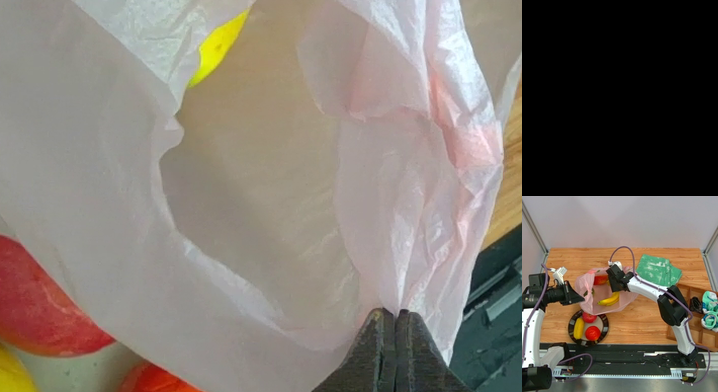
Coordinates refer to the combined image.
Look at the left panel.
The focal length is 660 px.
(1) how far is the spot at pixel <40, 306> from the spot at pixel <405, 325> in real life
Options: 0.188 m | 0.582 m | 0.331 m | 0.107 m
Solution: 0.188 m
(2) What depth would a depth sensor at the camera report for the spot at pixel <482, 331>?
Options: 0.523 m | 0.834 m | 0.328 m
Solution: 0.523 m
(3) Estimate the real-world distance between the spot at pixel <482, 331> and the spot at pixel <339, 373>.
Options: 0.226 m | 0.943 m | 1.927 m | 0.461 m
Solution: 0.461 m
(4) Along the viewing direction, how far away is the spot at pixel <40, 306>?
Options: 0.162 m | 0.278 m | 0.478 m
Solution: 0.278 m
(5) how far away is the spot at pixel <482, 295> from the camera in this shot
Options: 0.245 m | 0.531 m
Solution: 0.531 m
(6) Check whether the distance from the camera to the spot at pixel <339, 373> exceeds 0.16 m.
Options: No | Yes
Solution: No
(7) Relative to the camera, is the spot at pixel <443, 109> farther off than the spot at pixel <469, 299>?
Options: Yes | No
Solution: No
